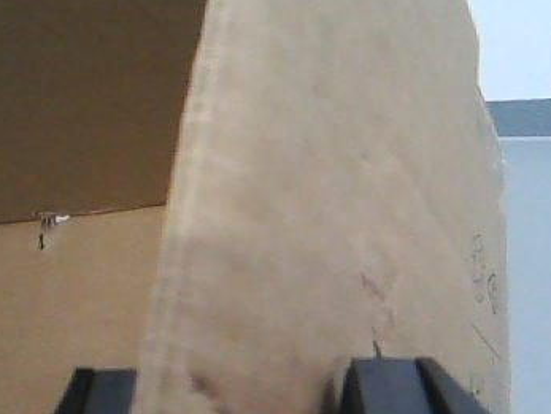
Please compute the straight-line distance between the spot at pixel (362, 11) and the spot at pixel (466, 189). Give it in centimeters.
As the crow flies, the spot at pixel (362, 11) to the spot at pixel (466, 189) is 8.9 centimeters.

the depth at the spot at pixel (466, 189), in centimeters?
The camera is separated from the spot at pixel (466, 189) by 21.1 centimeters.

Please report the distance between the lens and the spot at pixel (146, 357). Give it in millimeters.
From where the picture was taken, the spot at pixel (146, 357) is about 82 millimeters away.

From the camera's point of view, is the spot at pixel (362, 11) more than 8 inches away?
nope

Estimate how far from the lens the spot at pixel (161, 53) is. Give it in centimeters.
Looking through the camera, the spot at pixel (161, 53) is about 27.3 centimeters away.

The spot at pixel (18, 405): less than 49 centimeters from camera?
yep

